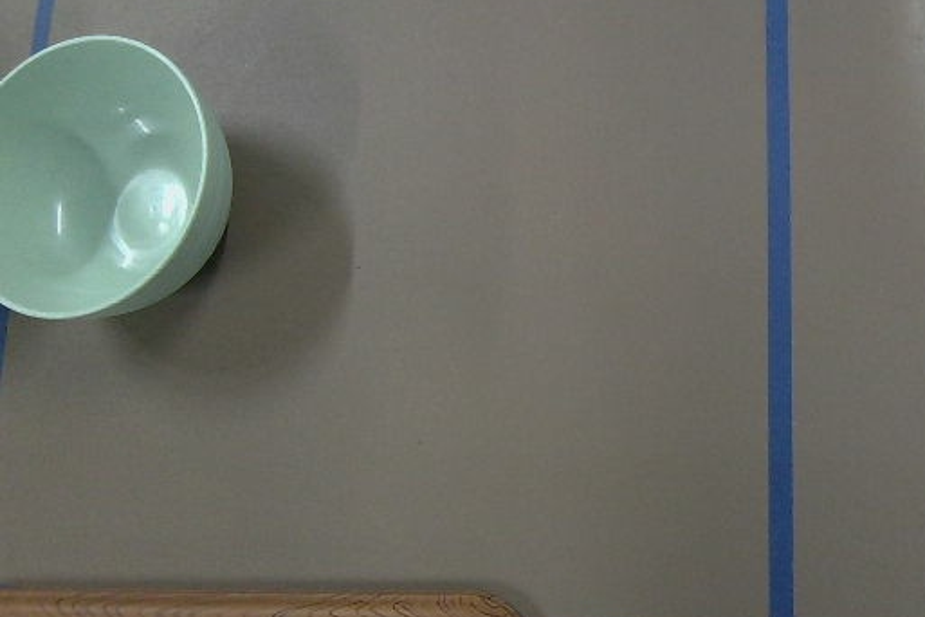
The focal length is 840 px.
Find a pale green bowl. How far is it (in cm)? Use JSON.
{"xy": [101, 177], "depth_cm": 43.5}
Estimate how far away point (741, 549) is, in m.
0.356
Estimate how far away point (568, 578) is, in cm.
36.7
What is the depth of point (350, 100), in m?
0.424
